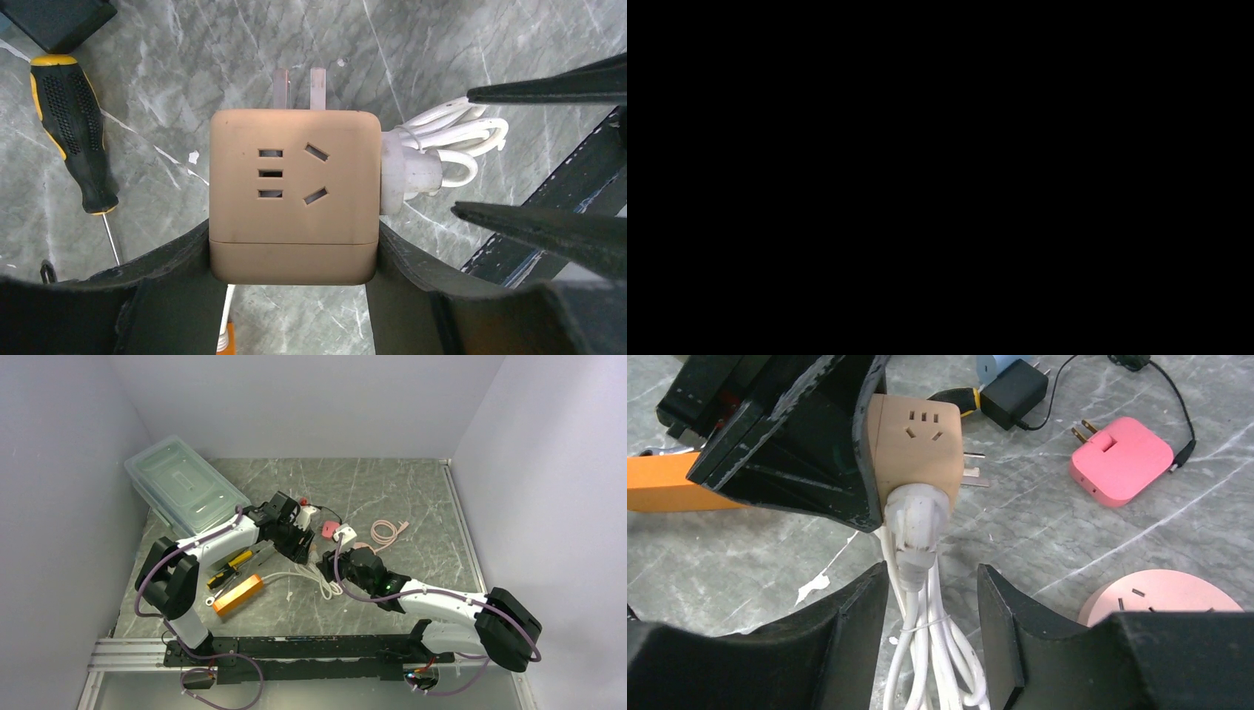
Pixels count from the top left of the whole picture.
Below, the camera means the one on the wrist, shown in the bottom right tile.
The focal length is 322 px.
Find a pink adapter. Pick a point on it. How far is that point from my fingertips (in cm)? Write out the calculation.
Where the fingertips would meet: pixel (934, 571), depth ≈ 14.9 cm
Pink adapter: pixel (1121, 459), depth ≈ 24.5 cm
Ahead = object depth − fingertip depth = 24.5 − 14.9 = 9.6 cm
Right of the fingertips ≈ 14.0 cm
Down from the fingertips ≈ -7.4 cm
Straight-line distance = √(ahead² + right² + down²) = √(9.6² + 14.0² + (-7.4)²) = 18.5 cm
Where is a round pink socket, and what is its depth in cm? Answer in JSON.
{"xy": [1167, 594], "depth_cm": 19.9}
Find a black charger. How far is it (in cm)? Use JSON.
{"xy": [1016, 389], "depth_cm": 26.7}
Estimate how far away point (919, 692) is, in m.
0.199
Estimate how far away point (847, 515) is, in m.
0.165
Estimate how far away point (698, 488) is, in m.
0.264
